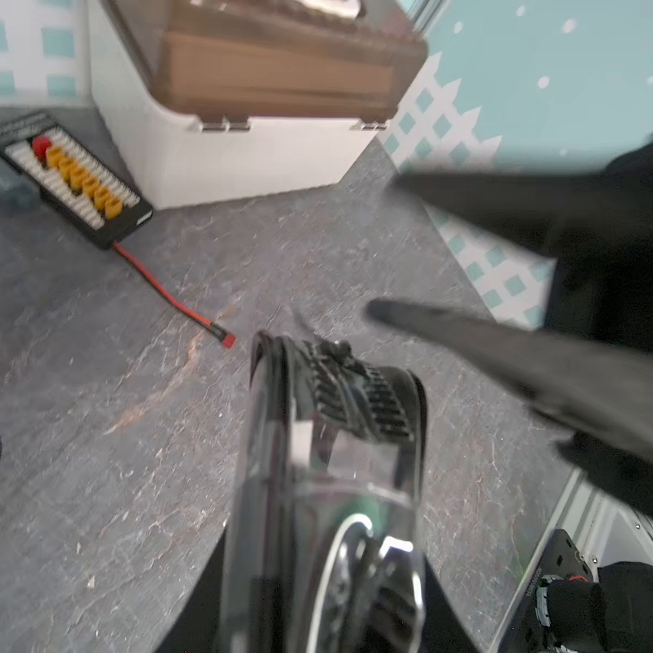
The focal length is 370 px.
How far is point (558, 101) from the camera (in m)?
0.543
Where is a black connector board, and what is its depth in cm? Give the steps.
Position in the image: (100, 202)
Edges: (44, 200), (88, 149)
Apparent span = √((88 − 44)² + (200 − 149)²) = 67 px
Actual span ≈ 6.9 cm
Depth = focal length × actual span ÷ apparent span = 370 × 6.9 ÷ 67 = 38.1 cm
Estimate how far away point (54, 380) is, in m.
0.300
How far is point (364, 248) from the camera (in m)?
0.564
